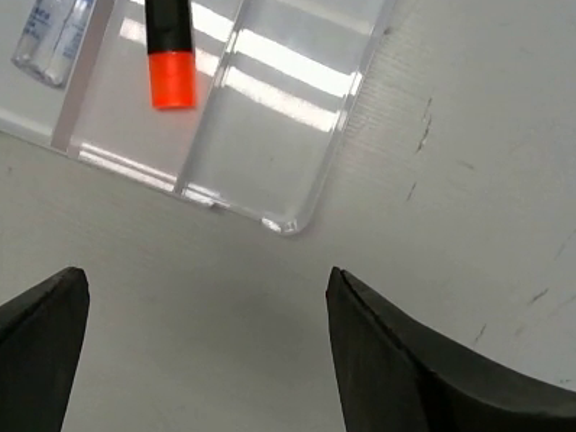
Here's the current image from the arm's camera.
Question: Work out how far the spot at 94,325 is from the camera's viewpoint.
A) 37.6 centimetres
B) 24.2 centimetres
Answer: A

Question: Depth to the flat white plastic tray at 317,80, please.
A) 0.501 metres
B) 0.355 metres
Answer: B

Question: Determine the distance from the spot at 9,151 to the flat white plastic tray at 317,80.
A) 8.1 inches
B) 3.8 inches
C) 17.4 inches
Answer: A

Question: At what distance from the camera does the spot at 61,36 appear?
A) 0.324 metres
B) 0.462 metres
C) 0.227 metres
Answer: A

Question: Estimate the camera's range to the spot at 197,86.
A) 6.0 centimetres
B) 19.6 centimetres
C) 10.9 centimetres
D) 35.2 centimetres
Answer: D

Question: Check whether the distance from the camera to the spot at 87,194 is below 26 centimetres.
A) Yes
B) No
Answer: B

